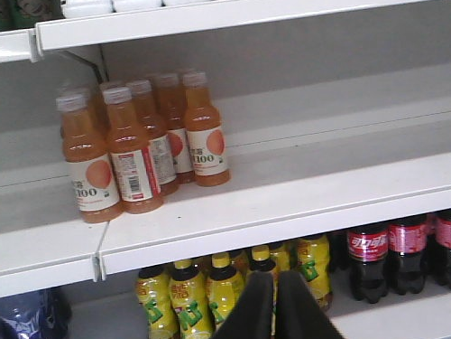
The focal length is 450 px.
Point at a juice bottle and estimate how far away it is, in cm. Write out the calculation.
Location: (202, 117)
Endpoints: (195, 72), (213, 184)
Size in pixels = sqrt((213 - 195)^2 + (184 - 72)^2) = 113 px
True size ≈ 19.4 cm
Distance = focal length * true size / size in pixels = 450 * 19.4 / 113 = 77.3 cm
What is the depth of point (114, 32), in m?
0.512
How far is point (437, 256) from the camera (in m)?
0.920
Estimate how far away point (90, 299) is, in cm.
103.1
